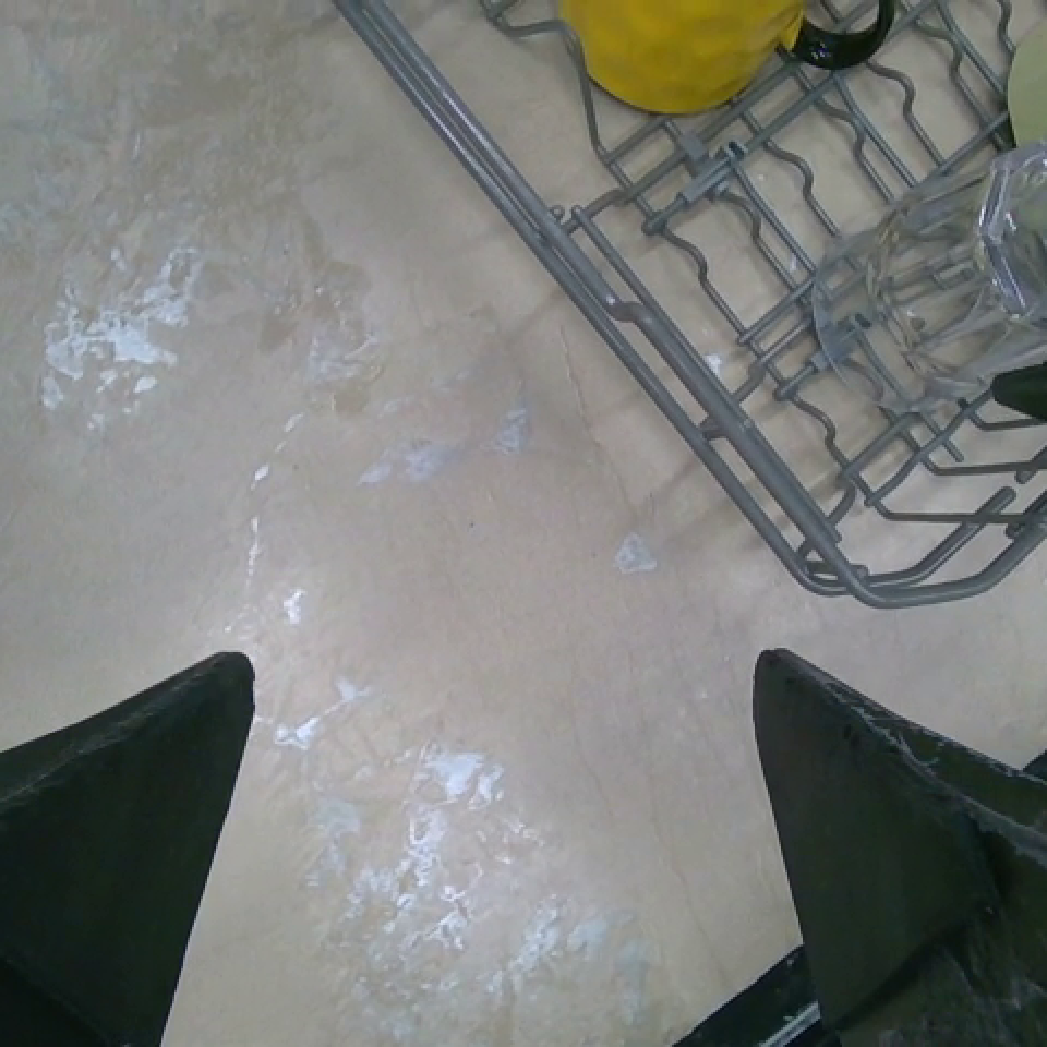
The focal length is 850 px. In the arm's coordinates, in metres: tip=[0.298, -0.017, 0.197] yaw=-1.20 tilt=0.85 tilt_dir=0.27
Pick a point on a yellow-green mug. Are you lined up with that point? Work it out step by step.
Yellow-green mug: pixel (670, 55)
Going straight down, the gripper lands at: (463, 598)
Error right in the image ≈ 0.068 m
Error up in the image ≈ 0.192 m
Image right, in the arm's axes = (cos(yaw), sin(yaw)) = (cos(-1.20), sin(-1.20)) = (0.362, -0.932)
Image up, in the arm's axes = (-sin(yaw), cos(yaw)) = (0.932, 0.362)
Move = error right × image right + error up × image up = 0.068 × (0.362, -0.932) + 0.192 × (0.932, 0.362) = (0.204, 0.006) m
New position = tip + move = (0.298, -0.017) + (0.204, 0.006) = (0.502, -0.011) m
Length of the move = √(0.204² + 0.006²) = 0.204 m
Lined up (within 0.02 m)? 0.204 ≥ 0.02, so no
